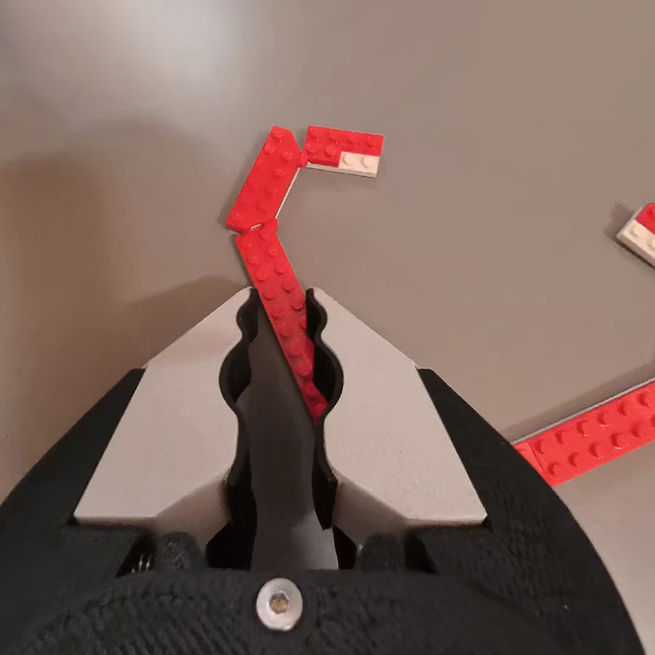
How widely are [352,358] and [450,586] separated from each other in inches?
2.11

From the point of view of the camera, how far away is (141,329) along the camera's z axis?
0.152 metres

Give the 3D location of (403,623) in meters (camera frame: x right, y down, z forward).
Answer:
(0.009, 0.036, 0.049)

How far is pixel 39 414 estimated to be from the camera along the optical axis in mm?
142

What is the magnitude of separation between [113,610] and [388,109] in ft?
0.645

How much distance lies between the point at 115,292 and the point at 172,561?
128mm

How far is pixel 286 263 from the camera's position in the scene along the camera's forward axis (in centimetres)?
15.7

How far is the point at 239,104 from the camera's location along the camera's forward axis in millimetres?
179

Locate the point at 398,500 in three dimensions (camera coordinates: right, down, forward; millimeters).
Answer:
(11, 29, 68)

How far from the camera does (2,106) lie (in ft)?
0.562

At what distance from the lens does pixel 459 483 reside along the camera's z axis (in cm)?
7.2

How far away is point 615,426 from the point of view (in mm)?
148

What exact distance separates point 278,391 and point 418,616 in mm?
105

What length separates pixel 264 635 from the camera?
0.153 feet

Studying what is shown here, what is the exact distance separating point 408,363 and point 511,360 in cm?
7.7

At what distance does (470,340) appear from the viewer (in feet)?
0.524

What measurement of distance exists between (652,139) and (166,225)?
0.685 ft

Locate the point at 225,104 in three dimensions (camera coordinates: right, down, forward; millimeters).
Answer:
(-48, -102, 178)
